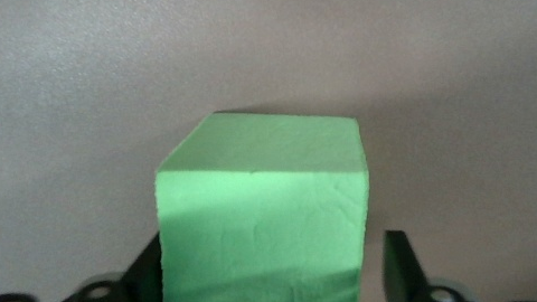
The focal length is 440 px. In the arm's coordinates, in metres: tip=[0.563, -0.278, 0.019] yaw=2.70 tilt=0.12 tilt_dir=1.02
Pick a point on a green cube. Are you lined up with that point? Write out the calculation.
Green cube: at (261, 253)
Where the gripper would land: (282, 259)
Gap right in the picture ≈ -0.003 m
Gap up in the picture ≈ 0.024 m
Picture right, in the arm's axes = (cos(yaw), sin(yaw)) = (cos(2.70), sin(2.70)) = (-0.904, 0.427)
Picture up, in the arm's axes = (-sin(yaw), cos(yaw)) = (-0.427, -0.904)
Move = gap right · picture right + gap up · picture up = -0.003 · (-0.904, 0.427) + 0.024 · (-0.427, -0.904) = (-0.008, -0.023) m
New position = tip + move = (0.563, -0.278) + (-0.008, -0.023) = (0.555, -0.301) m
Length of the move = √((-0.008)² + (-0.023)²) = 0.024 m
Lined up (within 0.02 m)? 0.024 ≥ 0.02, so no
